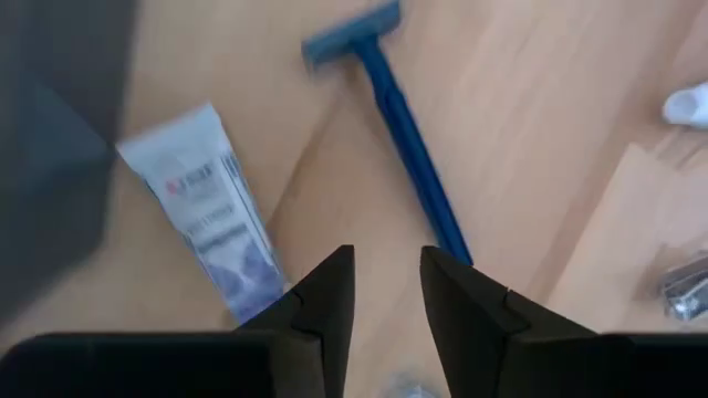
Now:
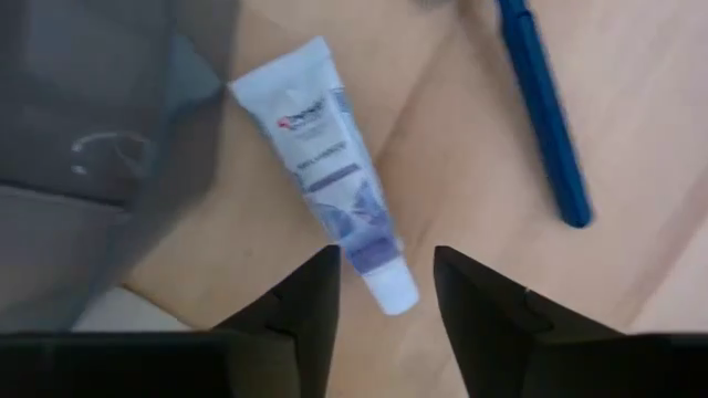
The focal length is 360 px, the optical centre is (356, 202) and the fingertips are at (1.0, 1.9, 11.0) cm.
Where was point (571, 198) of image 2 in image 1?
[450, 249]
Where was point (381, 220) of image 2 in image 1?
[267, 280]
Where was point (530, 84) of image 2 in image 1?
[407, 155]
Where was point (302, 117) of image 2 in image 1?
[191, 181]
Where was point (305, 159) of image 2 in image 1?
[194, 222]
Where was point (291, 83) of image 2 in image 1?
[180, 149]
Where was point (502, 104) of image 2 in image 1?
[390, 167]
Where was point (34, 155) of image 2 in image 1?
out of view
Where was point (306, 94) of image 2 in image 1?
[196, 159]
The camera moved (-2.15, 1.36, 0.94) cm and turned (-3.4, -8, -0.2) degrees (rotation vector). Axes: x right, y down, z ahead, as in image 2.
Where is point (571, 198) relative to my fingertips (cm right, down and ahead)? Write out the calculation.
In image 1: (450, 249)
Lens distortion: small
Corrected for the turn = (450, 249) rotated by (3.4, 8, 0.2) degrees = (505, 230)
Shift in x = 505 - 571 = -66 px
Pixels from centre = 505 - 356 = 149 px
Depth = (focal length · move right - pixels from centre · move ahead) / shift = (360 · (-2.15) - 149 · 0.94) / (-66) = (-774 - 140.06) / (-66) = -914.06 / (-66) = 13.8 cm
Right of the camera = (x - centre x) · depth / focal length = (571 - 356) · 13.8 / 360 = 8.2 cm
Down from the camera = (y - centre y) · depth / focal length = (198 - 202) · 13.8 / 360 = -0.2 cm
Offset = (right, down, depth) - fingertips = (8.2, -0.2, 13.8) - (1.0, 1.9, 11.0) = (7.2, -2.1, 2.8) cm
Is that point where the fingertips would close? no
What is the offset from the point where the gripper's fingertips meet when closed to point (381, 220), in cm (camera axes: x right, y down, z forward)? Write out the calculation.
In image 1: (267, 280)
Lens distortion: small
Corrected for the turn = (267, 280) rotated by (3.4, 8, 0.2) degrees = (319, 256)
Shift in x = 319 - 381 = -62 px
Pixels from centre = 319 - 356 = -37 px
Depth = (focal length · move right - pixels from centre · move ahead) / shift = (360 · (-2.15) - (-37) · 0.94) / (-62) = (-774 - (-34.78)) / (-62) = -739.22 / (-62) = 11.9 cm
Right of the camera = (x - centre x) · depth / focal length = (381 - 356) · 11.9 / 360 = 0.8 cm
Down from the camera = (y - centre y) · depth / focal length = (220 - 202) · 11.9 / 360 = 0.6 cm
Offset = (right, down, depth) - fingertips = (0.8, 0.6, 11.9) - (1.0, 1.9, 11.0) = (-0.2, -1.3, 0.9) cm
Is that point where the fingertips would close? maybe
